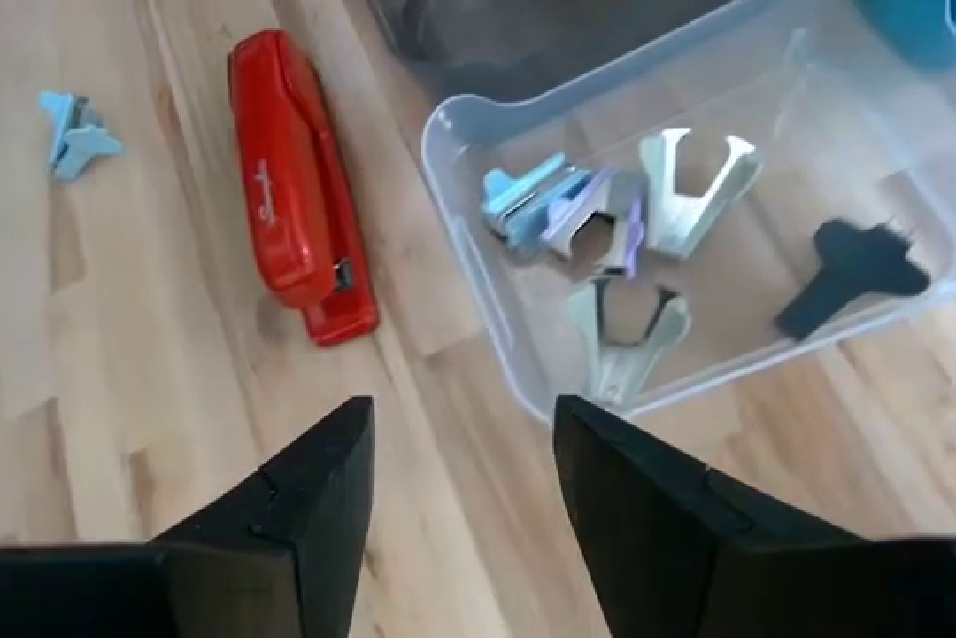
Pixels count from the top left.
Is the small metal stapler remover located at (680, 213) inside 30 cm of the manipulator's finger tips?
Yes.
